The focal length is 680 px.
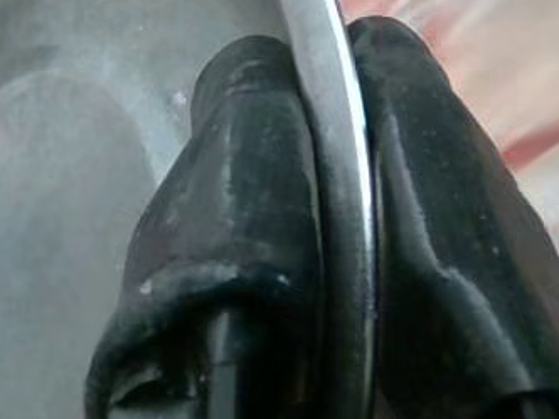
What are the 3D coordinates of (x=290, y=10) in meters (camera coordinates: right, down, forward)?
(0.001, -0.022, 0.073)

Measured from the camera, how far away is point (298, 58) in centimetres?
7.2

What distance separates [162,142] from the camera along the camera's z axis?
0.397 feet

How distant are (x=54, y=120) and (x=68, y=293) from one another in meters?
0.035

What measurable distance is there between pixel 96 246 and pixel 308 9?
73 millimetres

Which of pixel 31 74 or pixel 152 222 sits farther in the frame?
pixel 31 74

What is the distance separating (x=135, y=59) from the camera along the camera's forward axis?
127 millimetres

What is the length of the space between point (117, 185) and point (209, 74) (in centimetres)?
5.3

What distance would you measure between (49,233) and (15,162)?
0.070ft

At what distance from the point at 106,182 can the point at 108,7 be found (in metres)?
0.035

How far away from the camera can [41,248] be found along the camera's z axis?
13.8 centimetres

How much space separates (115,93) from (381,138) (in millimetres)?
77

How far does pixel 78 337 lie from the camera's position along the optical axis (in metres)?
0.129

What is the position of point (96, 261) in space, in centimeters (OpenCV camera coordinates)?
(-3.3, 0.9, 12.7)

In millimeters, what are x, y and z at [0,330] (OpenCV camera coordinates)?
(-57, 25, 145)

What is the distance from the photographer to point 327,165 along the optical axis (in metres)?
0.069

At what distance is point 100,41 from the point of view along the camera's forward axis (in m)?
0.134

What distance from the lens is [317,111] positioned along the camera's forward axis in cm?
7.0

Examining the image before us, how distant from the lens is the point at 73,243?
5.19 inches
